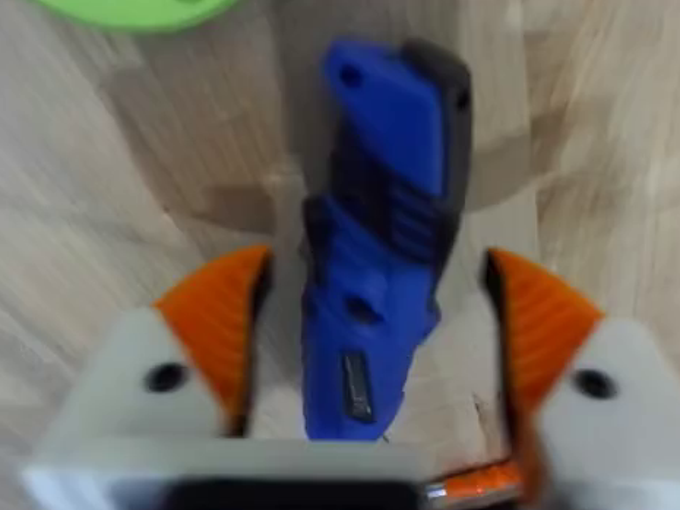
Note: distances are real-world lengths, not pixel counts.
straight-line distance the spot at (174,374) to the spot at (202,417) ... 21 mm
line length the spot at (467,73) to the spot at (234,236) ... 115 mm
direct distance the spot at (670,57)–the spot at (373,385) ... 159 mm
